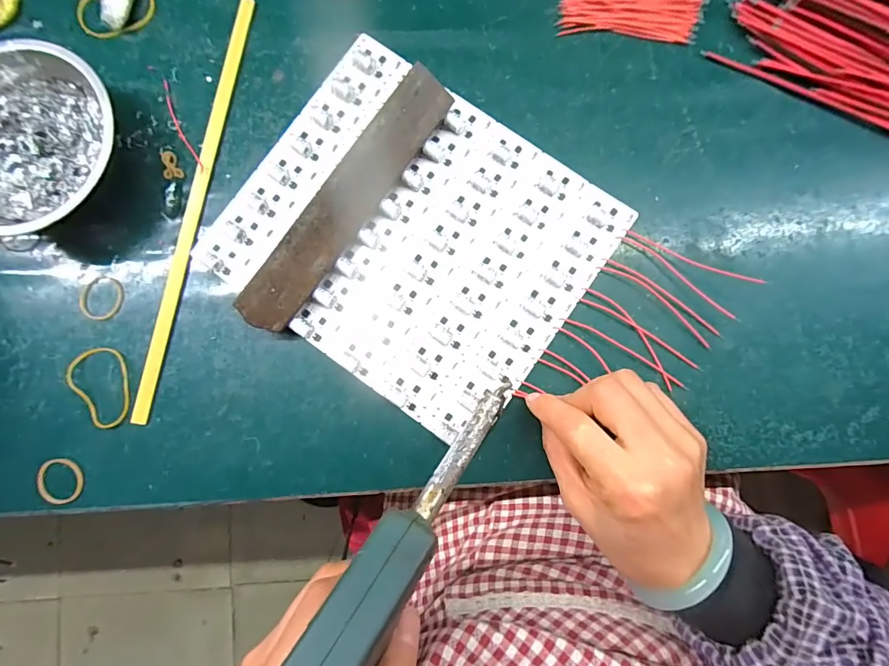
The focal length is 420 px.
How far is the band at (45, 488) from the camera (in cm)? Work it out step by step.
Opposite edges: (35, 481), (85, 481)
True size ≈ 3.3 cm
Size in the image = 85 - 35 = 50 px
Depth = focal length * true size / size in the image = 420 * 3.3 / 50 = 27.7 cm
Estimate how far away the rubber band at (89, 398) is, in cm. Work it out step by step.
Opposite edges: (98, 347), (98, 429)
True size ≈ 5.6 cm
Size in the image = 429 - 347 = 82 px
Depth = focal length * true size / size in the image = 420 * 5.6 / 82 = 28.7 cm
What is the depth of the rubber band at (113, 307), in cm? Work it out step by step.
Opposite edges: (78, 298), (124, 298)
True size ≈ 3.2 cm
Size in the image = 124 - 78 = 46 px
Depth = focal length * true size / size in the image = 420 * 3.2 / 46 = 29.2 cm
